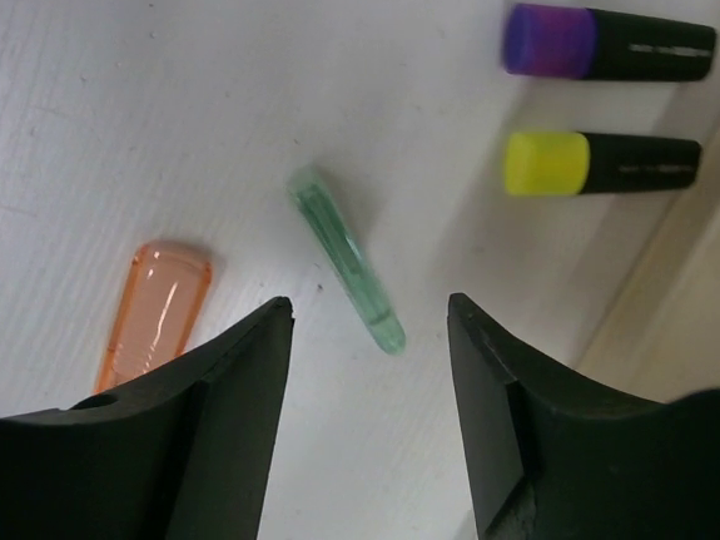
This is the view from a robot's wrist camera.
(1) Compared with the yellow-capped highlighter at pixel (604, 162), which side is the orange cap at pixel (154, 315) on in the image, left or right?
Solution: Left.
(2) Judging by the photo, is the green cap at pixel (347, 258) more to the left or more to the right than the yellow-capped highlighter at pixel (604, 162)?
Solution: Left.
(3) On the screen, to get to the orange cap at pixel (154, 315), which vertical direction does the purple-capped highlighter at pixel (609, 44) need to take?
Solution: Down.
